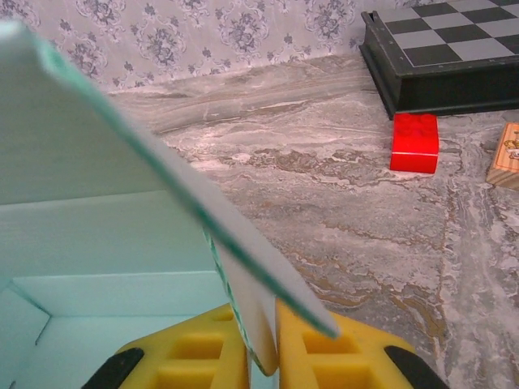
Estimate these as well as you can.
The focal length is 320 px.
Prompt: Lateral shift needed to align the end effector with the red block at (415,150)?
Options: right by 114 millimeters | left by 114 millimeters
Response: right by 114 millimeters

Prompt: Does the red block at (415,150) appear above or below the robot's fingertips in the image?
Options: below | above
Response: above

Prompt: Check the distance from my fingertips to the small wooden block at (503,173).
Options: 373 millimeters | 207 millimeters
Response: 207 millimeters

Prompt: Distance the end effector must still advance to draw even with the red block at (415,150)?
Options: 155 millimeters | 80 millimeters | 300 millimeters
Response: 155 millimeters

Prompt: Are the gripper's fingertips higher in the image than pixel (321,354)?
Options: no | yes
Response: yes

